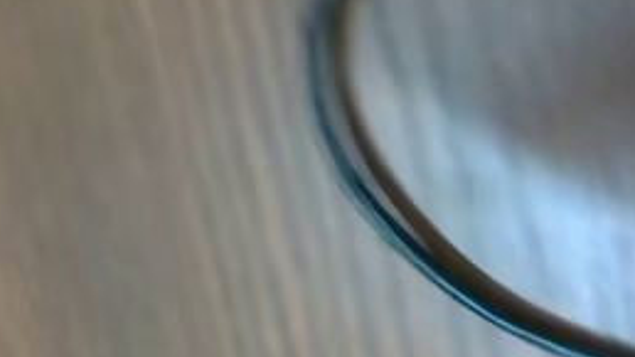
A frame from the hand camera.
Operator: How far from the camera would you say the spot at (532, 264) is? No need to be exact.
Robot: 180 millimetres
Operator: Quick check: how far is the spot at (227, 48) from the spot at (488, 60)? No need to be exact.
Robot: 65 millimetres
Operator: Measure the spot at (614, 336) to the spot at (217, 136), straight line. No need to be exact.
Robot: 103 millimetres
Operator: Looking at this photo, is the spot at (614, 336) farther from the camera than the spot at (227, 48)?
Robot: No
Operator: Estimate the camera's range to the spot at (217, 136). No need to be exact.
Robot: 212 millimetres
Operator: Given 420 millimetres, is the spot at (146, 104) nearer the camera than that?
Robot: Yes
